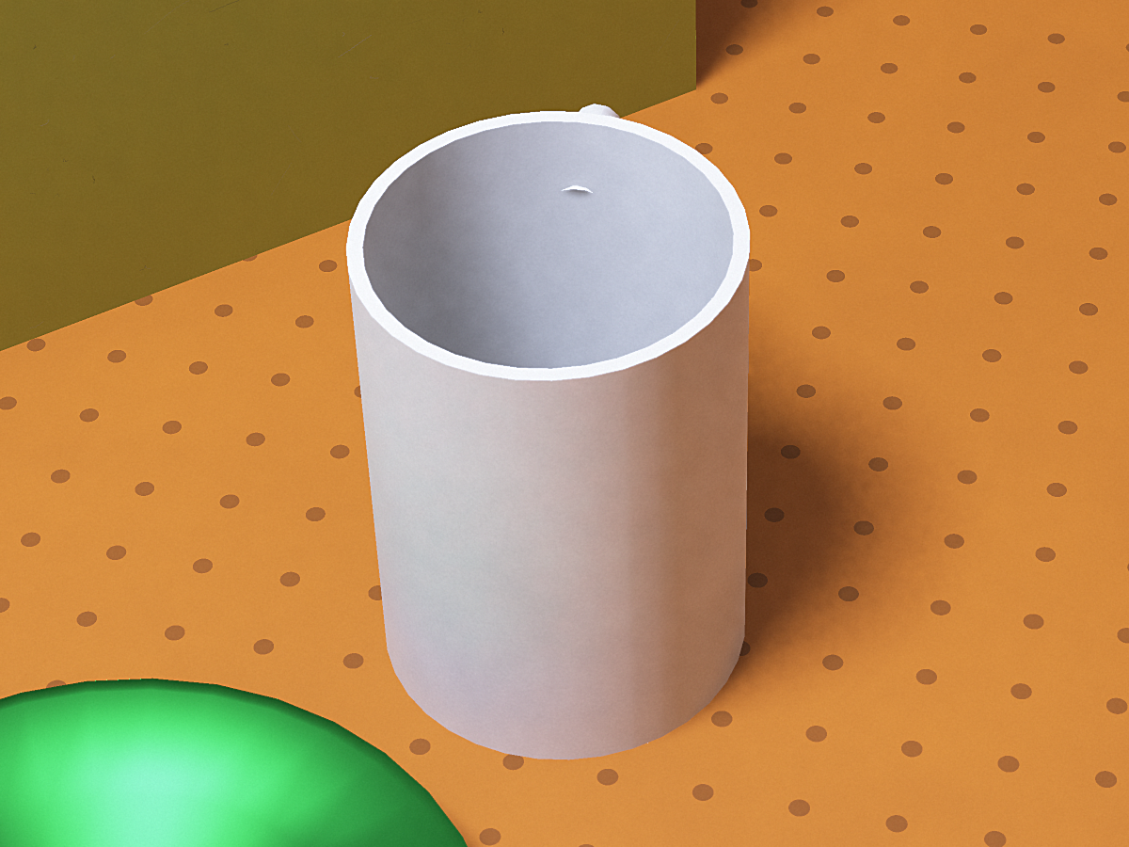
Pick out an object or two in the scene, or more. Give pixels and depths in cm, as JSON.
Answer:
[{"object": "mug", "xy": [565, 478], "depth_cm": 60.6}]

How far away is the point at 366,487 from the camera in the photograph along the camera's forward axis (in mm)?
718

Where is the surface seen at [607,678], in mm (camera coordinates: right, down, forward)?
(8, 50, 647)

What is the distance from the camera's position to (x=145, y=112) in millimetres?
730

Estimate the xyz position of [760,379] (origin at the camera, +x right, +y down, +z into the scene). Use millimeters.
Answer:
(44, -10, 738)

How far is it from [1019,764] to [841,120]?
0.202 meters

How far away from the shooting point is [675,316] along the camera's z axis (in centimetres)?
66.2

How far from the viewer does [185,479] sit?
72.2cm

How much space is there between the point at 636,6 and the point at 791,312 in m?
0.086

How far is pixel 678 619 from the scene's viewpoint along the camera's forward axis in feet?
2.117

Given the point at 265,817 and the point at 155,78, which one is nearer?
the point at 265,817

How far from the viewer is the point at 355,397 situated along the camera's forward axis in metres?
0.738

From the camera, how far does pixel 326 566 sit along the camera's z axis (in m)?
0.702

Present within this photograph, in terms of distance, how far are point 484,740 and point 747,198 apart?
176 millimetres

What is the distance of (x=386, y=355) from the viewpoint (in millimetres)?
605

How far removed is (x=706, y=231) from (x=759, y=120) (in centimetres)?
17.1

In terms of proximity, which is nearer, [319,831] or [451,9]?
[319,831]
